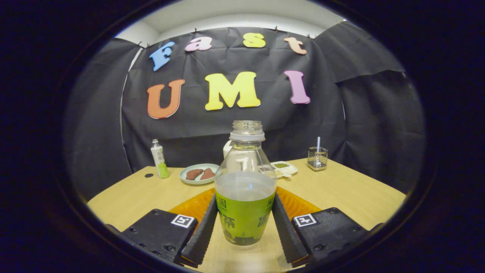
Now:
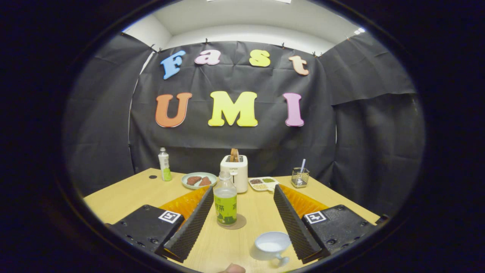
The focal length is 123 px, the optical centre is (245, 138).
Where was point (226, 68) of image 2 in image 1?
[219, 51]
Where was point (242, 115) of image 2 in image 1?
[242, 96]
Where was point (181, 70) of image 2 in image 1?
[171, 59]
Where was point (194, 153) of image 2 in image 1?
[192, 143]
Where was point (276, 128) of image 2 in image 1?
[281, 107]
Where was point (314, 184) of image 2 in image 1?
[334, 165]
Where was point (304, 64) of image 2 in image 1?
[300, 45]
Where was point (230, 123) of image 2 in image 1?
[230, 104]
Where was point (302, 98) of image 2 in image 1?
[305, 75]
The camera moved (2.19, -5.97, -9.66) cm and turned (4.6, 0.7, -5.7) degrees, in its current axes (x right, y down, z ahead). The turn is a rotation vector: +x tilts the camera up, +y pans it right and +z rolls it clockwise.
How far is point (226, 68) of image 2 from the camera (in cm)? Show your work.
Match in image 1: (219, 51)
Lens distortion: too large to triangulate
Depth by eye ≈ 82.1 cm
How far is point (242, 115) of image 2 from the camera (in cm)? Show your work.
Match in image 1: (242, 96)
Lens distortion: too large to triangulate
Depth by eye ≈ 82.3 cm
